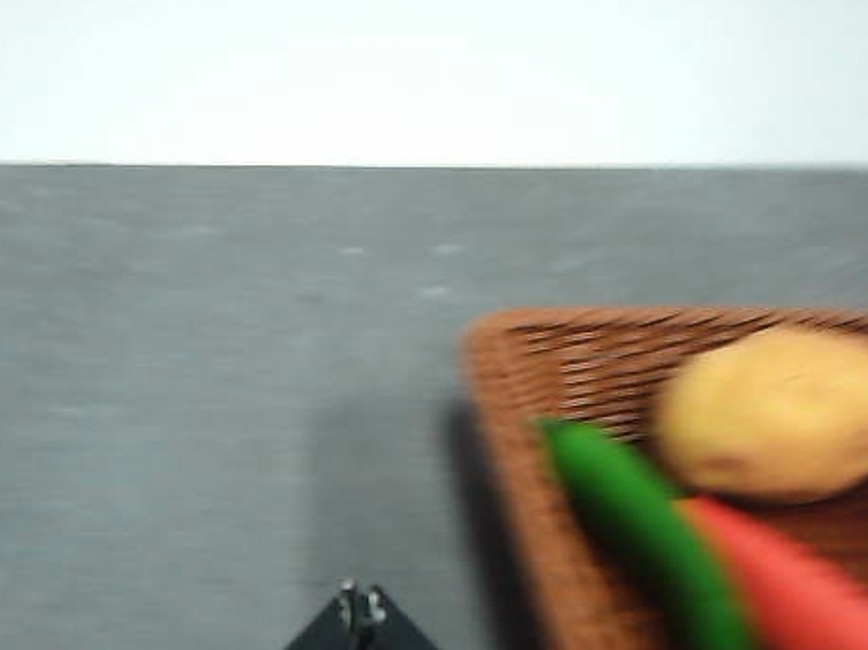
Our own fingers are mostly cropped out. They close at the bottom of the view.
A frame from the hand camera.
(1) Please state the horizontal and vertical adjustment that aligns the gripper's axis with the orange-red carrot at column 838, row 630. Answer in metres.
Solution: Aligning the claw with the orange-red carrot at column 838, row 630 in the gripper's own frame takes 0.134 metres to the right and 0.064 metres down.
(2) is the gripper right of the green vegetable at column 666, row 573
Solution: Nope
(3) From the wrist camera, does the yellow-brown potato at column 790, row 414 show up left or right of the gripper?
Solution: Right!
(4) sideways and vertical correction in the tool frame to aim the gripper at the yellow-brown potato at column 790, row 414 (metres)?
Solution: You'd move 0.146 metres to the right and 0.023 metres down.
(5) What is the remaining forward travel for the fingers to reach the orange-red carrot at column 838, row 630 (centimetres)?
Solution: 10.4 centimetres more.
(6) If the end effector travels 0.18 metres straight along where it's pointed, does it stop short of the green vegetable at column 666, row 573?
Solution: Nope
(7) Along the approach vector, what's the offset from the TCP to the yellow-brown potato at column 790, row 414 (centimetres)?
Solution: Approximately 17.5 centimetres.
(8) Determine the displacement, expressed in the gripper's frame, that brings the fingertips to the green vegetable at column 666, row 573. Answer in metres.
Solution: Using the gripper's own axes, the move from the fingertips to the green vegetable at column 666, row 573 is 0.094 metres to the right, 0.060 metres down and 0.130 metres forward.
